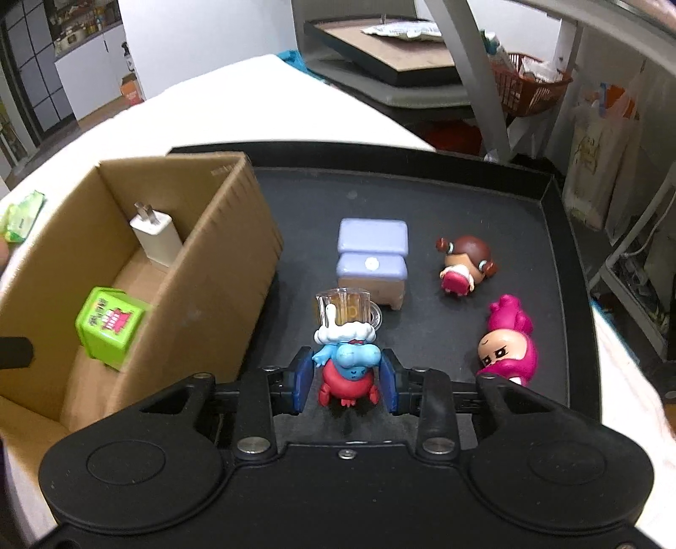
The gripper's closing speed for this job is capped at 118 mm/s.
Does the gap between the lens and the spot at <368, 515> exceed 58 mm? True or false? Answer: False
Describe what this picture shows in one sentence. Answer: A black robotic gripper reaches over a dark tray holding several small colourful toys, with an open cardboard box on the left.
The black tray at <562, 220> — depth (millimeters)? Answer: 220 mm
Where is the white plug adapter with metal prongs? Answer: The white plug adapter is inside the open cardboard box.
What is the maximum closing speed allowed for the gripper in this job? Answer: The gripper's closing speed is capped at 118 mm/s.
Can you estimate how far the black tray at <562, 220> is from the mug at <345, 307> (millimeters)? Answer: 211 mm
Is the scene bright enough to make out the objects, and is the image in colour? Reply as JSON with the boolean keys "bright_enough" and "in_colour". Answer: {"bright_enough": true, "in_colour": true}
